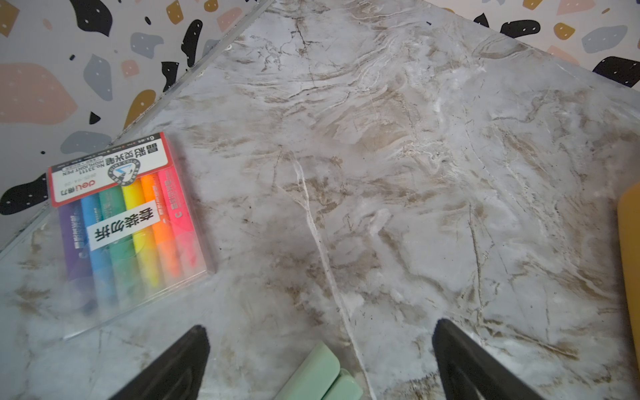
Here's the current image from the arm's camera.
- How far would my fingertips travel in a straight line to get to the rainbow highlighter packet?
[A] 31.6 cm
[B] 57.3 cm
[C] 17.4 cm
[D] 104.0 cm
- [C] 17.4 cm
